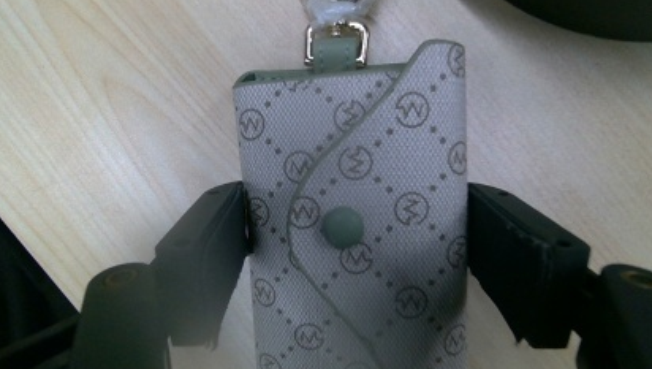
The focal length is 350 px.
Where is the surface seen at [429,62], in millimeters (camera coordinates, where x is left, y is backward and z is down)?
(-25, -82, -29)

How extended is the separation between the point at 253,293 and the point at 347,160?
0.051 metres

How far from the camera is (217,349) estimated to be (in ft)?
0.419

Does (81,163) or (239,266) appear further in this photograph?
(81,163)

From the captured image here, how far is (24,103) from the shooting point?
124 millimetres

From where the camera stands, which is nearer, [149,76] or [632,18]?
[632,18]

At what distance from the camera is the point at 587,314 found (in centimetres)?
6.2

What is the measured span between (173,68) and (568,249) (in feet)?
0.394

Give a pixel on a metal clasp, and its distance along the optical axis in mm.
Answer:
(336,32), 97 mm

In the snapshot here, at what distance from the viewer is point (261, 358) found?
4.17 inches

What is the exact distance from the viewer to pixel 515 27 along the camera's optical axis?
0.101 m

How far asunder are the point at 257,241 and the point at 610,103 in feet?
0.358

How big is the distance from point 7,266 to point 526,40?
25.8 centimetres

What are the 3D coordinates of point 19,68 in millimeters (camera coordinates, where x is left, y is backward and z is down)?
(111, -122, -42)

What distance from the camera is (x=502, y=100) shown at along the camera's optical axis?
10.4cm

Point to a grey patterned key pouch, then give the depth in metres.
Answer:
(355, 224), 0.086 metres

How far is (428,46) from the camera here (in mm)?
81

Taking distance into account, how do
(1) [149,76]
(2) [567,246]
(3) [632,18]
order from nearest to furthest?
(2) [567,246]
(3) [632,18]
(1) [149,76]

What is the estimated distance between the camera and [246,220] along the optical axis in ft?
0.290
